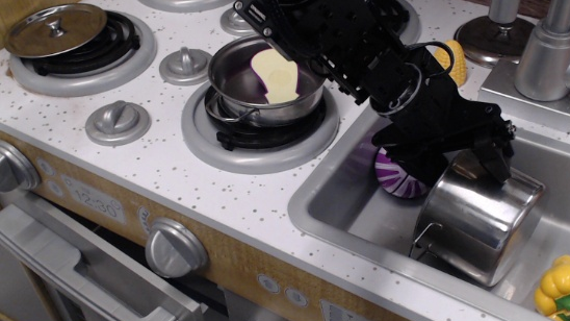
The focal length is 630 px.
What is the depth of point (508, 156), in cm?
45.9
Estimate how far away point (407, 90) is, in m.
0.402
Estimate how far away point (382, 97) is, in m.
0.396
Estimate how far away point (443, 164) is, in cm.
49.7
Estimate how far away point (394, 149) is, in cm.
46.8
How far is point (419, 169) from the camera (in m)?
0.469
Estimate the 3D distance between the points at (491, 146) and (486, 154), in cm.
1.0
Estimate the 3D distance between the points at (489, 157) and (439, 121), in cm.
4.4
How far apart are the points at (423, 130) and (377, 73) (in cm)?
6.2
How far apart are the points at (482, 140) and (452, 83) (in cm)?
4.8
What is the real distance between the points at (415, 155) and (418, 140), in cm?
3.0
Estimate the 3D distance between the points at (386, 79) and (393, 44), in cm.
2.4
